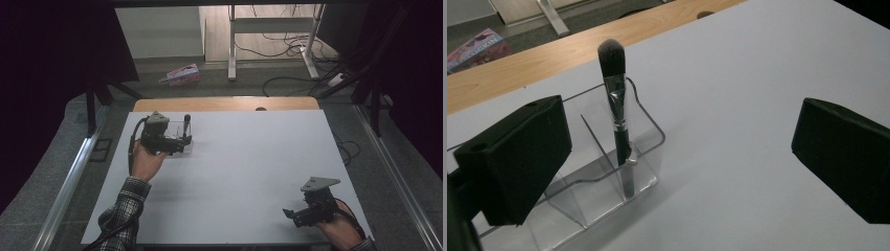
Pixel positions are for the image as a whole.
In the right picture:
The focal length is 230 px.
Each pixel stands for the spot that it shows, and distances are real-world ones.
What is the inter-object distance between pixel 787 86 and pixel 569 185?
0.32 metres

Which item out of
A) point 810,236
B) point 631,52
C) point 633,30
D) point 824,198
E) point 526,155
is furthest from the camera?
point 633,30

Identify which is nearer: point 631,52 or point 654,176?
point 654,176

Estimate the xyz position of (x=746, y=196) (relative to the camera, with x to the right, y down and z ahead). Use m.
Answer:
(0.080, 0.074, 0.234)

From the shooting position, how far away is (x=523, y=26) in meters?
1.37

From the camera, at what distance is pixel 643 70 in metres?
0.33

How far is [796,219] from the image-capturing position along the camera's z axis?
22.5cm

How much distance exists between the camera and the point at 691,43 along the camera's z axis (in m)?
0.36

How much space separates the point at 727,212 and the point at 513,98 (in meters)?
0.28

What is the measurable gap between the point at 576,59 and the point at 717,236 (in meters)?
0.32

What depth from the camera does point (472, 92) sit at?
307mm

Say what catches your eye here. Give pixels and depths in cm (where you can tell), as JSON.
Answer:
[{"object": "black makeup brush", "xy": [619, 126], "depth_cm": 18.2}, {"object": "clear plastic organizer", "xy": [648, 157]}]

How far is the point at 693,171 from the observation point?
24.6 centimetres

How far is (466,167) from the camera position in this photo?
0.05 m

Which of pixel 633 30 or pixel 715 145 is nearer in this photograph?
pixel 715 145

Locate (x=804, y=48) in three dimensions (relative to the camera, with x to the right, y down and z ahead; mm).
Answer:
(229, -130, 379)

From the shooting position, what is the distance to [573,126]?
184mm

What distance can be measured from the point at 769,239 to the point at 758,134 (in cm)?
11.8
